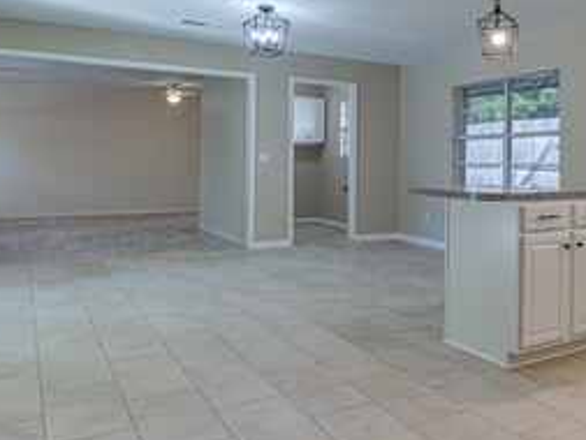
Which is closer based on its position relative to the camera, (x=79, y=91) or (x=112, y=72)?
(x=112, y=72)

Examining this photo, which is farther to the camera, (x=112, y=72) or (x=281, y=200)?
(x=112, y=72)

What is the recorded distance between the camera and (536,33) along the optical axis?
5.89 metres

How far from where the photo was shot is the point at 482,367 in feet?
10.6

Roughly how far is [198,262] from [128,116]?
640 cm

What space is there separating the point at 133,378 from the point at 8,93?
9.73 m

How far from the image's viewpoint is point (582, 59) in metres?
5.37

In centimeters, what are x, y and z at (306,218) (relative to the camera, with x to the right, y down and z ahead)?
(32, -5, 1074)

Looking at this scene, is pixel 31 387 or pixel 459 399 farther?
pixel 31 387

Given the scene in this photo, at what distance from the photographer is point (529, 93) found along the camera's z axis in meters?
6.31

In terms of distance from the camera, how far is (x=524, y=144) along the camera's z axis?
6.44 meters

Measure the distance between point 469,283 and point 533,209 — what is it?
2.01 ft

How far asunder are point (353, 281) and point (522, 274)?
104 inches

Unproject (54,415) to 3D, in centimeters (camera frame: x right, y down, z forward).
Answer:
(-93, 79, 304)

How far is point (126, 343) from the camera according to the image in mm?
4050

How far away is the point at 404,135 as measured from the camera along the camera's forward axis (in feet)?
27.6

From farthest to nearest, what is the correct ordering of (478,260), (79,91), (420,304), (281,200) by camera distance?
(79,91) > (281,200) > (420,304) > (478,260)

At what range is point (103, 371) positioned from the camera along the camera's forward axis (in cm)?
358

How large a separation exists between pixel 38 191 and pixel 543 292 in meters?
10.6

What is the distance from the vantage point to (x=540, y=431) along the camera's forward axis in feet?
7.99

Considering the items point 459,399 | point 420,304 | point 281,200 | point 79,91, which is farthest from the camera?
point 79,91

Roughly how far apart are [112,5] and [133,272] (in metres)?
2.43

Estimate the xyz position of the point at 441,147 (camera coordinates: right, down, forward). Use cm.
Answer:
(188, -92, 765)
